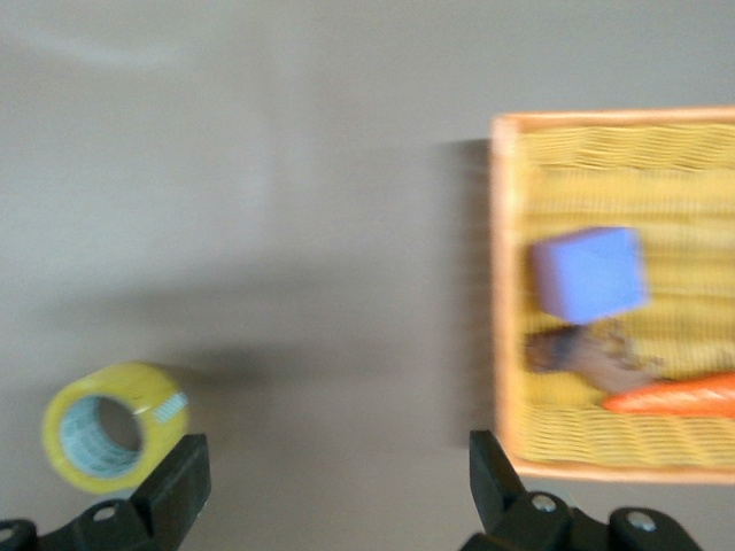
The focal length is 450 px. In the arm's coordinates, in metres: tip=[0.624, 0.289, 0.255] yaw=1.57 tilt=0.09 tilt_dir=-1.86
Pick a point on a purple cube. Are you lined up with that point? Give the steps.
Purple cube: pixel (588, 270)
Where the gripper would land: (378, 319)
Offset right in the picture ≈ 0.160 m
Offset up in the picture ≈ 0.048 m
Picture right, in the arm's axes = (cos(yaw), sin(yaw)) = (cos(1.57), sin(1.57)) = (0.001, 1.000)
Picture up, in the arm's axes = (-sin(yaw), cos(yaw)) = (-1.000, 0.001)
Move = offset right * picture right + offset up * picture up = 0.160 * (0.001, 1.000) + 0.048 * (-1.000, 0.001) = (-0.048, 0.160) m
Target = tip + move = (0.624, 0.289) + (-0.048, 0.160) = (0.576, 0.449) m
Distance to move = sqrt((-0.048)^2 + 0.160^2) = 0.167 m
Lined up (within 0.02 m)? 0.167 >= 0.02, so no
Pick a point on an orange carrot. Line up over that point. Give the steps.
Orange carrot: pixel (708, 396)
Where the gripper would land: (378, 319)
Offset right in the picture ≈ 0.280 m
Offset up in the picture ≈ -0.064 m
Picture right, in the arm's axes = (cos(yaw), sin(yaw)) = (cos(1.57), sin(1.57)) = (0.001, 1.000)
Picture up, in the arm's axes = (-sin(yaw), cos(yaw)) = (-1.000, 0.001)
Move = offset right * picture right + offset up * picture up = 0.280 * (0.001, 1.000) + (-0.064) * (-1.000, 0.001) = (0.064, 0.280) m
Target = tip + move = (0.624, 0.289) + (0.064, 0.280) = (0.688, 0.569) m
Distance to move = sqrt(0.064^2 + 0.280^2) = 0.287 m
Lined up before the move (within 0.02 m)? 0.287 >= 0.02, so no
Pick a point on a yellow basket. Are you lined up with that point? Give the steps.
Yellow basket: pixel (647, 171)
Where the gripper would land: (378, 319)
Offset right in the picture ≈ 0.228 m
Offset up in the picture ≈ 0.127 m
Picture right, in the arm's axes = (cos(yaw), sin(yaw)) = (cos(1.57), sin(1.57)) = (0.001, 1.000)
Picture up, in the arm's axes = (-sin(yaw), cos(yaw)) = (-1.000, 0.001)
Move = offset right * picture right + offset up * picture up = 0.228 * (0.001, 1.000) + 0.127 * (-1.000, 0.001) = (-0.127, 0.228) m
Target = tip + move = (0.624, 0.289) + (-0.127, 0.228) = (0.497, 0.517) m
Distance to move = sqrt((-0.127)^2 + 0.228^2) = 0.261 m
Lined up (within 0.02 m)? 0.261 >= 0.02, so no
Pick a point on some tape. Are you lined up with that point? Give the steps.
Tape: pixel (83, 452)
Where the gripper would land: (378, 319)
Offset right in the picture ≈ -0.256 m
Offset up in the picture ≈ -0.110 m
Picture right, in the arm's axes = (cos(yaw), sin(yaw)) = (cos(1.57), sin(1.57)) = (0.001, 1.000)
Picture up, in the arm's axes = (-sin(yaw), cos(yaw)) = (-1.000, 0.001)
Move = offset right * picture right + offset up * picture up = -0.256 * (0.001, 1.000) + (-0.110) * (-1.000, 0.001) = (0.110, -0.256) m
Target = tip + move = (0.624, 0.289) + (0.110, -0.256) = (0.734, 0.033) m
Distance to move = sqrt(0.110^2 + (-0.256)^2) = 0.279 m
Lined up (within 0.02 m)? 0.279 >= 0.02, so no
